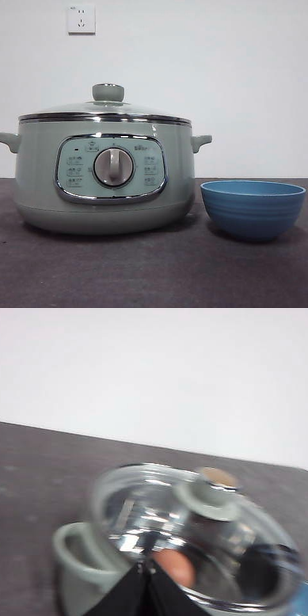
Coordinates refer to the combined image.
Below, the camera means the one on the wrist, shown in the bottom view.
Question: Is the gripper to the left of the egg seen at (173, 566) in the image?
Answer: yep

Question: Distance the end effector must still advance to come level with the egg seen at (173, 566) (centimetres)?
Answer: around 24.9 cm

